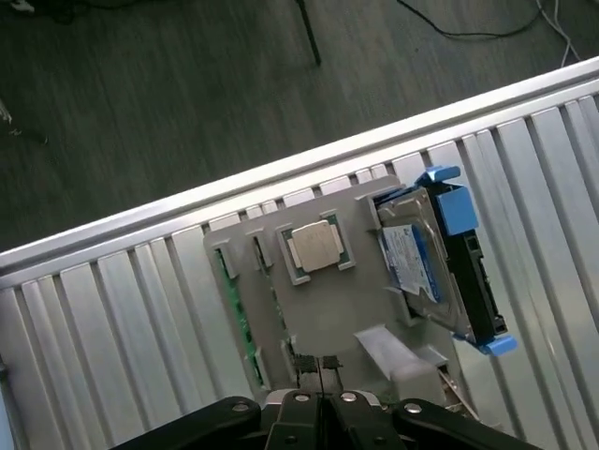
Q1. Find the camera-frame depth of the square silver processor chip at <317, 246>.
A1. Roughly 357 mm

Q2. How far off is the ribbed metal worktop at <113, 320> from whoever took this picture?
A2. Roughly 372 mm

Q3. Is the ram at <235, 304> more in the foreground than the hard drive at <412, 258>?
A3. No

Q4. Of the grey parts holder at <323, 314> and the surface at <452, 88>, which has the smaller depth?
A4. The grey parts holder at <323, 314>

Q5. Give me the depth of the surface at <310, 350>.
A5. Roughly 366 mm

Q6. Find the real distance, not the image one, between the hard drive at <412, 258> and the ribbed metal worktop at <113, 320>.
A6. Roughly 297 mm

